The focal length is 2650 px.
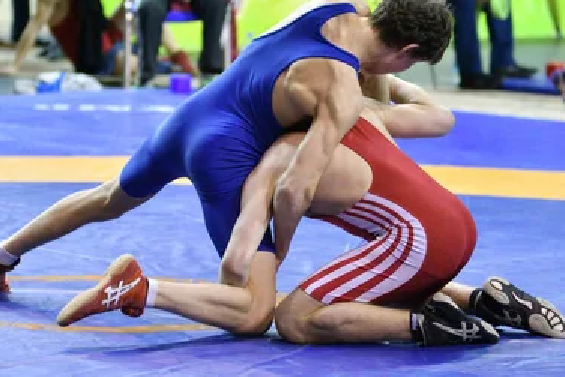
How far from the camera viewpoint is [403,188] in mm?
6618

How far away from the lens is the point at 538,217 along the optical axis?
937 centimetres

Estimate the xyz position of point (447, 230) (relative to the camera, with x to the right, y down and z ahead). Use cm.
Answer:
(41, 10, 661)

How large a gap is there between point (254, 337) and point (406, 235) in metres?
0.46

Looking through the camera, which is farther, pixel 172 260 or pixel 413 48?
pixel 172 260

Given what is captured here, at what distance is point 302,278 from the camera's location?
7.68 meters

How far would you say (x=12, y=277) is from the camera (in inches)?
302

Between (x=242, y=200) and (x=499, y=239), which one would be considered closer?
(x=242, y=200)

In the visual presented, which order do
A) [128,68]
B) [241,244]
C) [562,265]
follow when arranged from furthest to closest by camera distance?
[128,68] > [562,265] > [241,244]

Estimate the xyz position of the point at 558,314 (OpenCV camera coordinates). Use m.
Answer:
(0.69, 0.32, 6.63)

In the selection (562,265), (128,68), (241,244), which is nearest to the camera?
(241,244)

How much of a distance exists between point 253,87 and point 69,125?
6.24 meters

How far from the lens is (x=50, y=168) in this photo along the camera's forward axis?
425 inches

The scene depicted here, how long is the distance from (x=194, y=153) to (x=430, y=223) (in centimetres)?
64

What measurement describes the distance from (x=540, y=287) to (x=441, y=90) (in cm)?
897

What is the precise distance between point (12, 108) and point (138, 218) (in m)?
4.69

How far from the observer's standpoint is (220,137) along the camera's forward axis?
673 cm

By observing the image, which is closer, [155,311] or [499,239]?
[155,311]

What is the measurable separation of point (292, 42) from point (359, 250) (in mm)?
548

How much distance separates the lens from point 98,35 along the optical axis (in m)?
16.2

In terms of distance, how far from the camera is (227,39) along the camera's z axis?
1655 centimetres

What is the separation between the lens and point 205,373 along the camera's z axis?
5.98 m

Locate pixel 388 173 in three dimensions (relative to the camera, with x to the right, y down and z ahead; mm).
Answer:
(264, -37, 6618)
